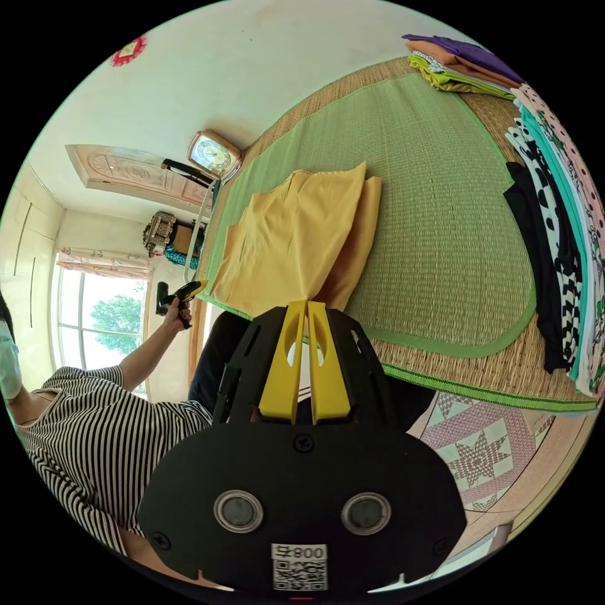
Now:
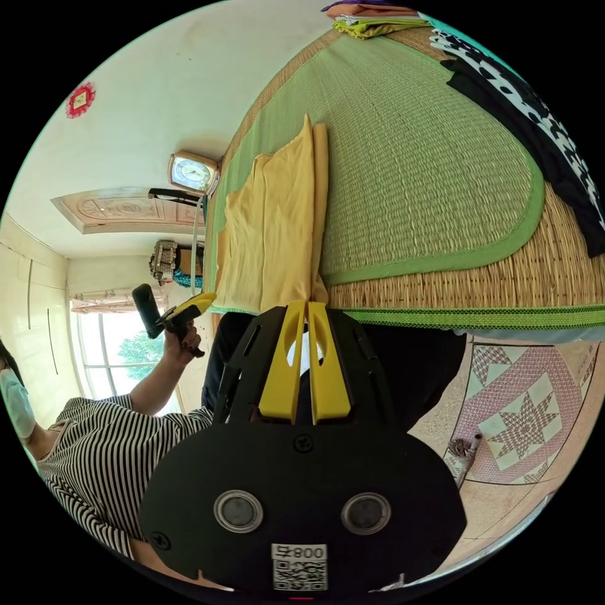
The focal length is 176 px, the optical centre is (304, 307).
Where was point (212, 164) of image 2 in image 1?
[236, 152]
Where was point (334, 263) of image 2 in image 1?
[361, 318]
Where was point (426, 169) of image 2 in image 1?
[456, 274]
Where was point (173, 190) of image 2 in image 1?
[188, 166]
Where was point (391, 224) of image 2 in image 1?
[416, 307]
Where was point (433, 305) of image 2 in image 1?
[428, 373]
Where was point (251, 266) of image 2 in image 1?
[270, 282]
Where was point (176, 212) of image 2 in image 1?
[183, 188]
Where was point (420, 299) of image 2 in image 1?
[421, 367]
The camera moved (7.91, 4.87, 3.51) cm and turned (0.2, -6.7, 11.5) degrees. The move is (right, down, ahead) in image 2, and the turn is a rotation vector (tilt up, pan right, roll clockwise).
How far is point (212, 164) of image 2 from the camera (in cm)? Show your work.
Match in image 1: (236, 152)
Lens distortion: too large to triangulate
Estimated depth ≈ 83.5 cm
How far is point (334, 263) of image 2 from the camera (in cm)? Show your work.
Match in image 1: (361, 318)
Lens distortion: small
With the camera's turn undone = (361, 318) rotated by (-0.2, 6.7, -11.5) degrees = (386, 305)
Shift in x = 386 − 334 = 52 px
Pixels from centre = 386 − 304 = 82 px
Depth = (focal length × move right − pixels from centre × move ahead) / shift = (176 × 7.91 − 82 × 3.51) / 52 = (1392.16 − 287.82) / 52 = 1104.34 / 52 = 21.2 cm
